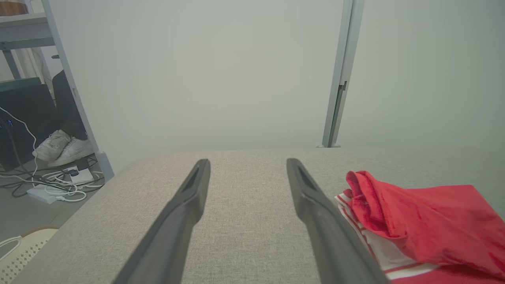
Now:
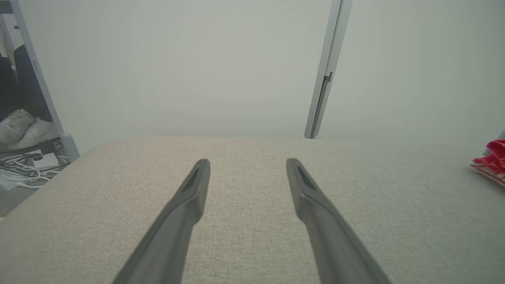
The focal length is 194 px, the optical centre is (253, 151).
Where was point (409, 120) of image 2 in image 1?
[431, 124]
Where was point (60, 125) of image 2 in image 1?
[96, 144]
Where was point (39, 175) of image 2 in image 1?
[76, 189]
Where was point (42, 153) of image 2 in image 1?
[78, 169]
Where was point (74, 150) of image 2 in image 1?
[108, 166]
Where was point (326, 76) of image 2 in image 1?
[340, 85]
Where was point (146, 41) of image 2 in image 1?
[170, 65]
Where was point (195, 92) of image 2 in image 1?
[216, 109]
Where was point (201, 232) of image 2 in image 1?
[231, 239]
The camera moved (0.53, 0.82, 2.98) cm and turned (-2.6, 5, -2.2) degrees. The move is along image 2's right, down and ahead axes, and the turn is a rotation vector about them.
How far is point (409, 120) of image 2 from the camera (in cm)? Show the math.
Match in image 1: (431, 124)
Lens distortion: too large to triangulate
Depth by eye ≈ 84.5 cm
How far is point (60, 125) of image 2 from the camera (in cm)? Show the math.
Match in image 1: (96, 144)
Lens distortion: too large to triangulate
Depth by eye ≈ 72.1 cm
